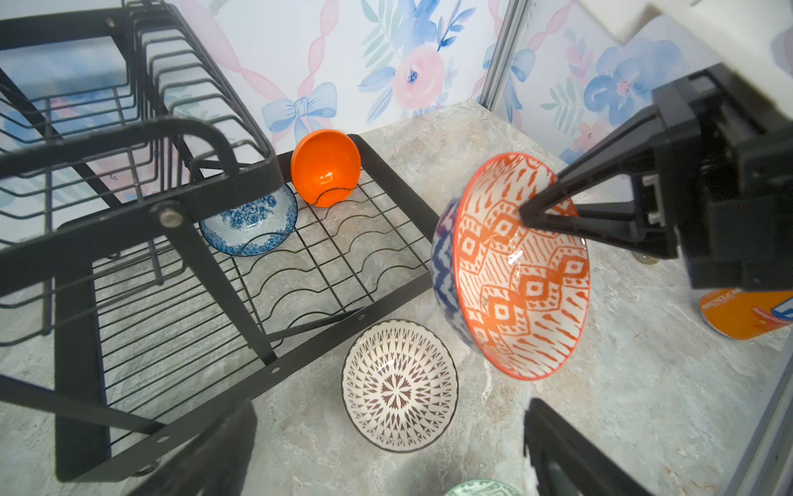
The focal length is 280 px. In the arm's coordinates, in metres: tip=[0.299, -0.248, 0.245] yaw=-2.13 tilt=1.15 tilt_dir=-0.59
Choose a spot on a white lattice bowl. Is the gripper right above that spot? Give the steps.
White lattice bowl: pixel (399, 385)
Spot straight below the gripper: (373, 468)
Offset right in the image ≈ 0.027 m
Offset up in the image ≈ 0.070 m
Image right, in the arm's axes = (cos(yaw), sin(yaw)) = (cos(-2.13), sin(-2.13)) = (-0.531, -0.848)
Image up, in the arm's axes = (-sin(yaw), cos(yaw)) = (0.848, -0.531)
Move = offset right · image right + offset up · image up = 0.027 · (-0.531, -0.848) + 0.070 · (0.848, -0.531) = (0.045, -0.060) m
New position = tip + move = (0.299, -0.248) + (0.045, -0.060) = (0.344, -0.308) m
Distance to move = √(0.045² + (-0.060)²) = 0.075 m
Lined up (within 0.02 m)? 0.075 ≥ 0.02, so no
